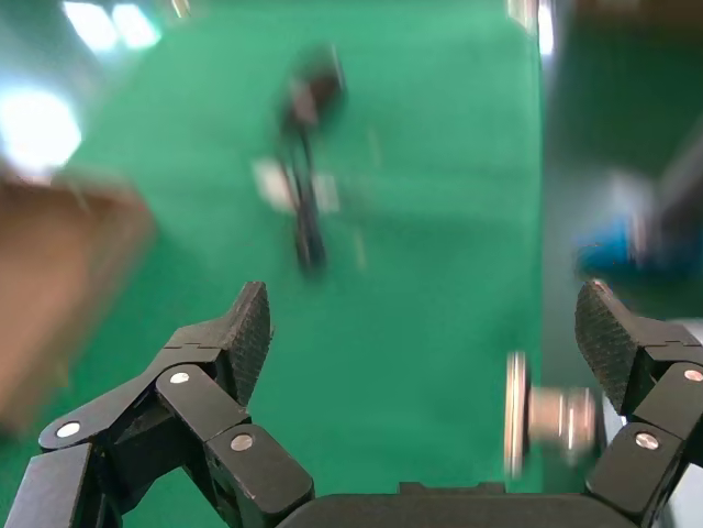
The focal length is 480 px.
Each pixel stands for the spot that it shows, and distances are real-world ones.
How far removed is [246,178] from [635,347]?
495 mm

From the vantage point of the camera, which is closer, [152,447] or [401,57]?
[152,447]

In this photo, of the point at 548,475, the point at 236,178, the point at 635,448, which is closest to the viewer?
the point at 635,448

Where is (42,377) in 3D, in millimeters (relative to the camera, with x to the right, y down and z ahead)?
(-278, 103, 454)

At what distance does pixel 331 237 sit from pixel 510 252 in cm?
18.2

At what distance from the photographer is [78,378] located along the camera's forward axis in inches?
17.70

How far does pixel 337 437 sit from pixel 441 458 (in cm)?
8.6

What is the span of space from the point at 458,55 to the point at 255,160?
1.005 feet

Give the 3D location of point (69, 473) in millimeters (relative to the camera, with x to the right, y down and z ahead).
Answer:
(-48, 36, 85)

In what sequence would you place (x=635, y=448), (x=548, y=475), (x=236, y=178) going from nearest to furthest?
(x=635, y=448) < (x=548, y=475) < (x=236, y=178)

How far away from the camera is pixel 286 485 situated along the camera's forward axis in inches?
3.08

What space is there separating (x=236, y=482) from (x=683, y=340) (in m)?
0.107

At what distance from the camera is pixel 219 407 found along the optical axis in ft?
0.322

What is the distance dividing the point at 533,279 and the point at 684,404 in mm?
372

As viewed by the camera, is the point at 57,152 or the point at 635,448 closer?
the point at 635,448

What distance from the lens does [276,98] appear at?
0.623 metres

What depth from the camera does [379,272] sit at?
47.0cm

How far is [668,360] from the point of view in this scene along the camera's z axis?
0.343ft

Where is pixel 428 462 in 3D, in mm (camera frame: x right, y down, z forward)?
(62, 159, 376)

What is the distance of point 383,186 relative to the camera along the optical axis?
20.70 inches

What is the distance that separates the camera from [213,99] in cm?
63.5

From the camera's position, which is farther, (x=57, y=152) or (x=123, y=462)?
(x=57, y=152)

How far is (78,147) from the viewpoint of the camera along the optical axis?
2.021 ft
